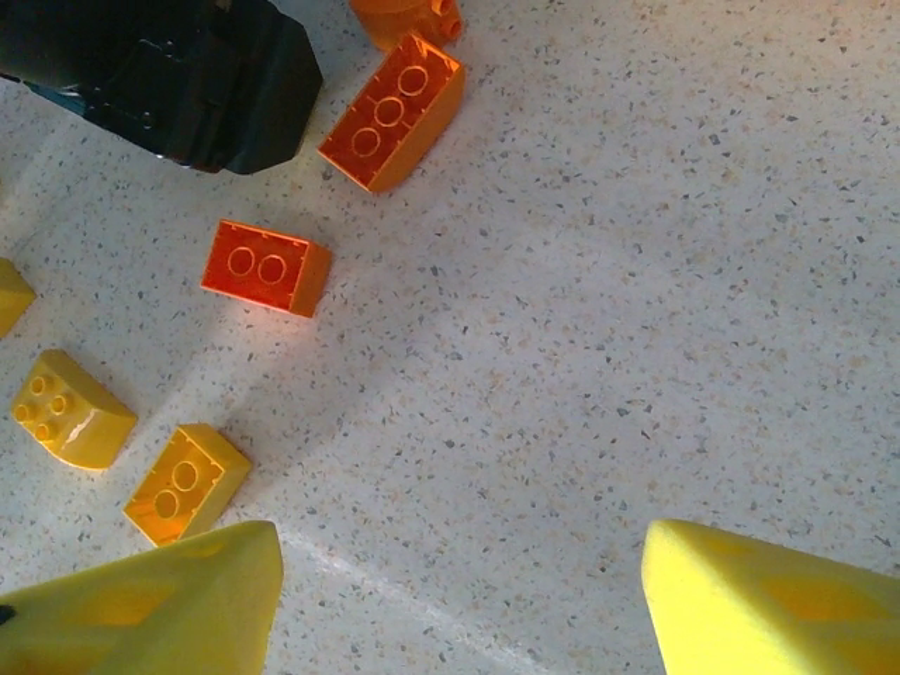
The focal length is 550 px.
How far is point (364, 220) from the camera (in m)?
0.25
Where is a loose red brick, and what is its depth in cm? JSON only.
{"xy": [265, 265], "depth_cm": 23.6}
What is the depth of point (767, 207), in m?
0.21
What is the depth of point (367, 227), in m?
0.25
